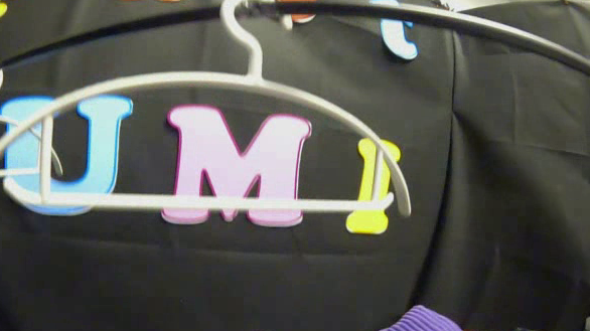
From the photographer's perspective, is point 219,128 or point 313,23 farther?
point 313,23

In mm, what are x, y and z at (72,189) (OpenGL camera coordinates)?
(-463, -45, -560)

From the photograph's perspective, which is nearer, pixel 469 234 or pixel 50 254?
pixel 50 254

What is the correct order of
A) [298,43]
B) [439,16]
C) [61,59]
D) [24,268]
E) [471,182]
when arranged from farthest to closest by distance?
[471,182], [298,43], [61,59], [24,268], [439,16]

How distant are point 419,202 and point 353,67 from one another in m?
0.47

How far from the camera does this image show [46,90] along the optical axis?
0.55 m

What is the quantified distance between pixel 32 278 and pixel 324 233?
2.344ft

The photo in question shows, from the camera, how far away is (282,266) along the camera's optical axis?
70.9cm

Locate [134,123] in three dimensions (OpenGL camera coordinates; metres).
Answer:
(-0.337, 0.114, -0.628)

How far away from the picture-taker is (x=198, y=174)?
0.68m

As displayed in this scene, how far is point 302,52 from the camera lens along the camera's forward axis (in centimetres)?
81.8

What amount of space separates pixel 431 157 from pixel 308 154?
0.42 metres

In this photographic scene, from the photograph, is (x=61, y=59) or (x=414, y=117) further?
(x=414, y=117)

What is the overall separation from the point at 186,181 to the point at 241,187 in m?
0.12

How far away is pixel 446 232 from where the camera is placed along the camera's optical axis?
0.93m

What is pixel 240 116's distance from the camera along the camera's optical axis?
0.71 m

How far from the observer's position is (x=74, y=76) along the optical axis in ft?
1.91

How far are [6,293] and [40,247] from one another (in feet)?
0.61

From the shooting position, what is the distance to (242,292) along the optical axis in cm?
67.1

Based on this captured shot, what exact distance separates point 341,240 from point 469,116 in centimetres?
64.3

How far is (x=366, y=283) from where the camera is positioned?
2.708 ft

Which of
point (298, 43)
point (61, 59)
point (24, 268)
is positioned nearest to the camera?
point (24, 268)

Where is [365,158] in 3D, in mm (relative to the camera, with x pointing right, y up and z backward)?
(186, 24, -828)
